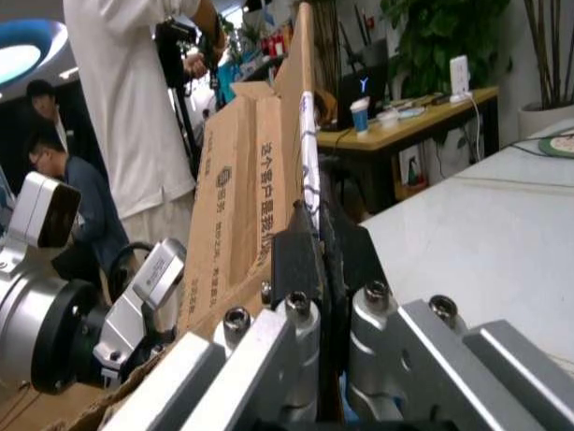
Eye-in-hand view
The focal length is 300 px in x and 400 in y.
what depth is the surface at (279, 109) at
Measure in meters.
0.197 m, roughly.
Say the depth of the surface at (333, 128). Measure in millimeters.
Around 1910 mm.
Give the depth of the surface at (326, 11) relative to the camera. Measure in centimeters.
Close to 359.9 cm.
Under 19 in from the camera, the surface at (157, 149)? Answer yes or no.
No.
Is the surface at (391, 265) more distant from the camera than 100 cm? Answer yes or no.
No.
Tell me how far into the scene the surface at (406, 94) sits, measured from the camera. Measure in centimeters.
Its depth is about 276.3 cm.
